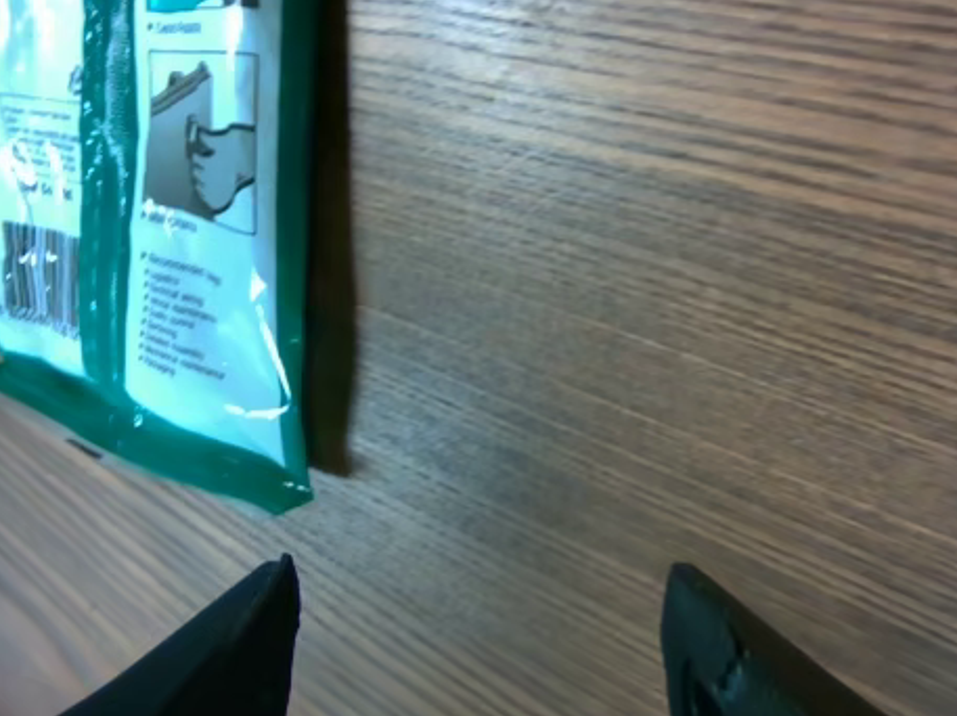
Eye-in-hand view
The gripper stays where it is. In which sideways direction in the picture should the barcode located at (40, 250) be moved to line up with it?
Right.
Would the gripper be moving toward the green package located at (143, 68) if it shifted to the right?
No.
Hey, if I nudge the gripper 8 in forward, are the fingertips going to end up short of the barcode located at (40, 250)?
No.
For the green package located at (143, 68) to reach the barcode located at (40, 250), which vertical direction in the image does it need to move?
Down.
